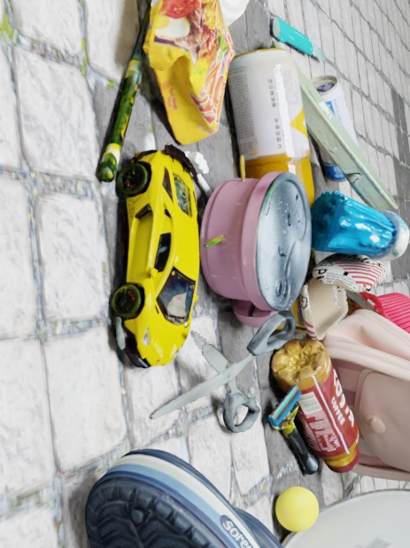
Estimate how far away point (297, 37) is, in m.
1.030
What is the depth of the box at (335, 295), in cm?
83.1
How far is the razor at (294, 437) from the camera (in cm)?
80.6
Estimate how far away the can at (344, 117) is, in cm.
105.5
